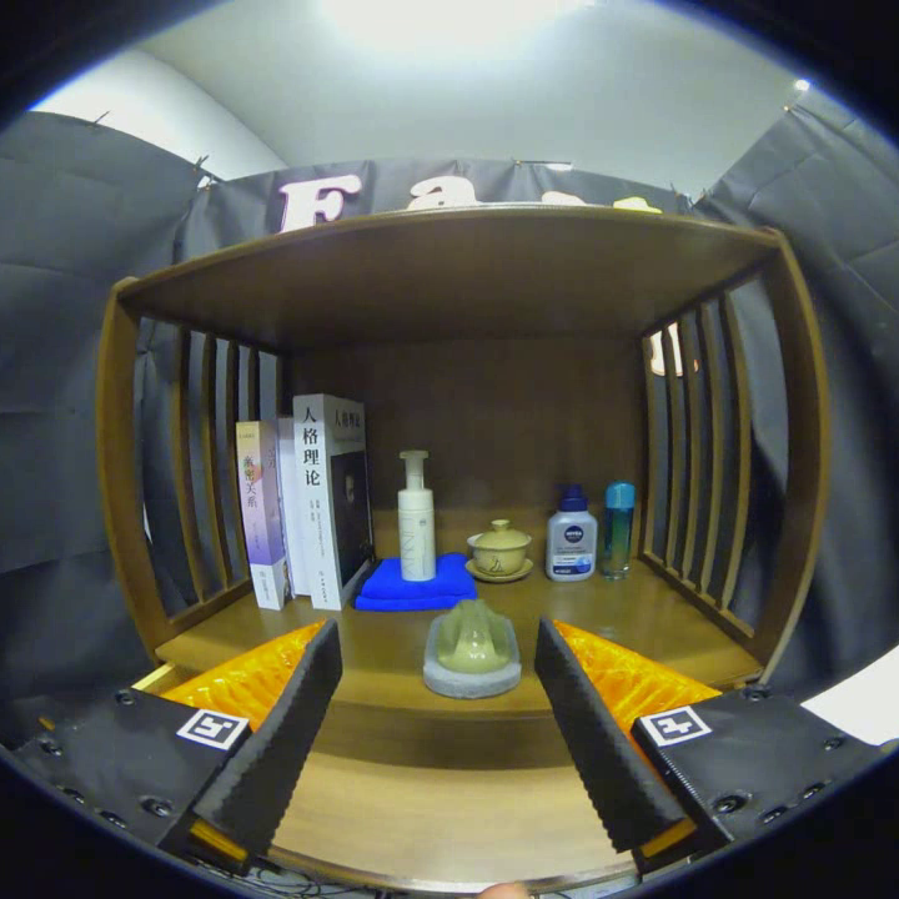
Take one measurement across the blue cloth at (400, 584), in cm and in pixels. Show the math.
Actual size ≈ 12.6 cm
Edge pixels: (361, 588), (472, 579)
Size in pixels = sqrt((472 - 361)^2 + (588 - 579)^2) = 111 px
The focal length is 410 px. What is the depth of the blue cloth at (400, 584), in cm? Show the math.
Depth = focal length * actual size / size in pixels = 410 * 12.6 / 111 = 46.5 cm
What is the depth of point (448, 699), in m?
0.255
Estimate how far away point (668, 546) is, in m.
0.442
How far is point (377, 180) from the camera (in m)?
1.043
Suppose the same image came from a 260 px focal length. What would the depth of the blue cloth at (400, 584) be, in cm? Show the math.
Depth = focal length * actual size / size in pixels = 260 * 12.6 / 111 = 29.5 cm
